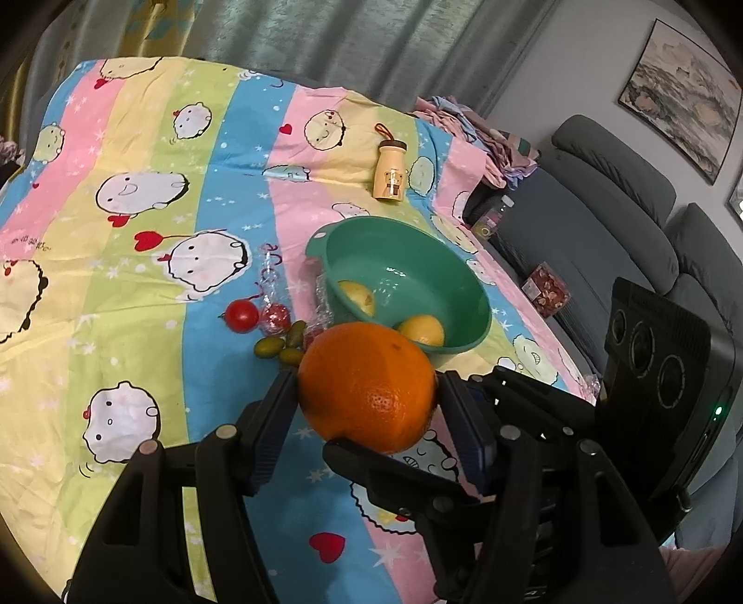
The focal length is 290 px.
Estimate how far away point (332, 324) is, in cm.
26.8
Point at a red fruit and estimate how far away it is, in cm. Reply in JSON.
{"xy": [241, 315], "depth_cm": 24.5}
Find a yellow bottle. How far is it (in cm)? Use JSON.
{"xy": [390, 177], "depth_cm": 57.5}
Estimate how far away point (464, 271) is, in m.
0.368
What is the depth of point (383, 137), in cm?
58.2
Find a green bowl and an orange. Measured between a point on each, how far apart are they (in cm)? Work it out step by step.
Green bowl: at (413, 275), depth ≈ 40.5 cm
Orange: at (367, 384), depth ≈ 10.1 cm
Difference in the image plane ≈ 9.3 cm
Depth difference = 40.5 - 10.1 = 30.4 cm
Straight-line distance = √(difference in the image plane² + depth difference²) = √(9.3² + 30.4²) = 31.8 cm
